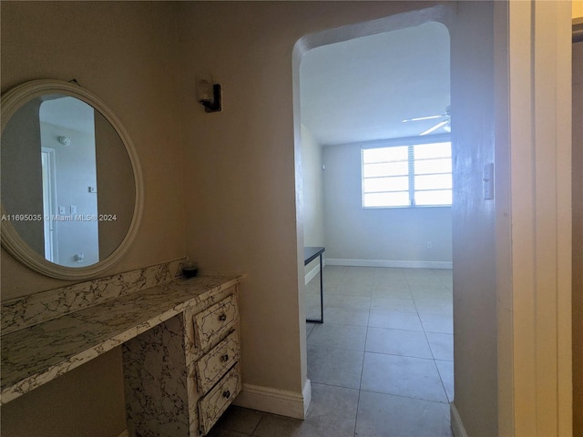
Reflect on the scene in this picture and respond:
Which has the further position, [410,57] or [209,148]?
[410,57]

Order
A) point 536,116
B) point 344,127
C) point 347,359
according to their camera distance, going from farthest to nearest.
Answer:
point 344,127 → point 347,359 → point 536,116

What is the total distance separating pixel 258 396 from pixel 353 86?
2.94m

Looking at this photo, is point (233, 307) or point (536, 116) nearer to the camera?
point (536, 116)

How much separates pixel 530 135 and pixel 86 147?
1.59 metres

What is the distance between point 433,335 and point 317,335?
105cm

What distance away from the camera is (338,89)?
278 cm

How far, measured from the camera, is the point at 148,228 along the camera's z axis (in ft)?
4.46

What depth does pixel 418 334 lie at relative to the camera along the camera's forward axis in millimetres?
2277

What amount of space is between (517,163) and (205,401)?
59.2 inches

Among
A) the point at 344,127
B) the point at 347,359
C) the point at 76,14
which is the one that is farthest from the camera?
the point at 344,127

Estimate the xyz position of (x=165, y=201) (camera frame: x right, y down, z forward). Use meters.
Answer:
(-0.75, -0.10, 1.47)

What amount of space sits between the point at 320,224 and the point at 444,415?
152 inches

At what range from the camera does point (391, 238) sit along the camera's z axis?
5082 millimetres

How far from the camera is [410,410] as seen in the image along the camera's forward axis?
1.43 m

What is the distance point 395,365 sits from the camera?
6.02 ft

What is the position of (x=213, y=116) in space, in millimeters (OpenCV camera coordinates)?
(-474, -618, 1509)

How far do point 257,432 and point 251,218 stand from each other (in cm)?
115

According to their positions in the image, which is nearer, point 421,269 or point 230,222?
point 230,222

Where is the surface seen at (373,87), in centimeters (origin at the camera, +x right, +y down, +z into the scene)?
(92, -145, 275)

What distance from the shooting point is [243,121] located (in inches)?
57.2

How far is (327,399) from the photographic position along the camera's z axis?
1.53 meters

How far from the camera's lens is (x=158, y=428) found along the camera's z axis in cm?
116
